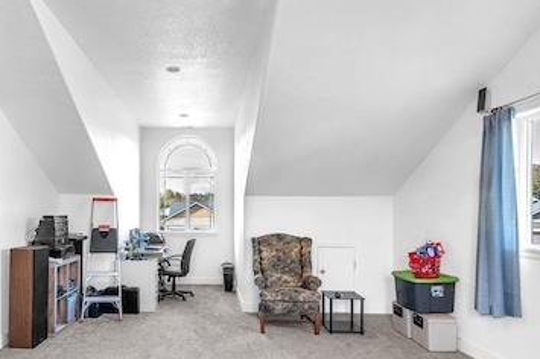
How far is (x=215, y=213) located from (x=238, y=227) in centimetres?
187

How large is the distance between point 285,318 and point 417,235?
183cm

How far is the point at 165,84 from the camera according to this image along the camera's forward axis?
4.92m

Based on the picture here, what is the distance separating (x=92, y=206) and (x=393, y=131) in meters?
3.78

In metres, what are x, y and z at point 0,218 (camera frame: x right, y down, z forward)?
(-2.69, 0.38, 3.53)

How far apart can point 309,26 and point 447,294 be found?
2955 mm

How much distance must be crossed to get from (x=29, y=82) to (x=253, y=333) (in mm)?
3398

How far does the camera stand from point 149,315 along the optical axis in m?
4.81

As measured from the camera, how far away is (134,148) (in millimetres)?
6626

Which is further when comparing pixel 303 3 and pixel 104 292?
pixel 104 292

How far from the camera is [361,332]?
445 cm

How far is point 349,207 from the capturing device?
550 centimetres

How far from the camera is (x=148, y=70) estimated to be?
4.43 meters

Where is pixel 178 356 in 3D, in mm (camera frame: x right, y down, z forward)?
(-849, 1646, 3429)

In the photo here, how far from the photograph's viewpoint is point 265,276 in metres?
4.83

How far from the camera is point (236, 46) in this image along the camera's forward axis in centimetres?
395

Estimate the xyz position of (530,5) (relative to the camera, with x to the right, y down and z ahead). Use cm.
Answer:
(179, -121, 340)

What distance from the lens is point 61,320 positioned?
411cm

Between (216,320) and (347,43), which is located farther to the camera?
(216,320)

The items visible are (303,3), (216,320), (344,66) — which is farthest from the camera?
(216,320)

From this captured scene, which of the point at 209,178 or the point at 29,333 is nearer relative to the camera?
the point at 29,333

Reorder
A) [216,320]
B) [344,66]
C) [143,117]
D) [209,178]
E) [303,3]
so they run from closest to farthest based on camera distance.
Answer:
[303,3], [344,66], [216,320], [143,117], [209,178]

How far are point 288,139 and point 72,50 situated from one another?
2.32 m
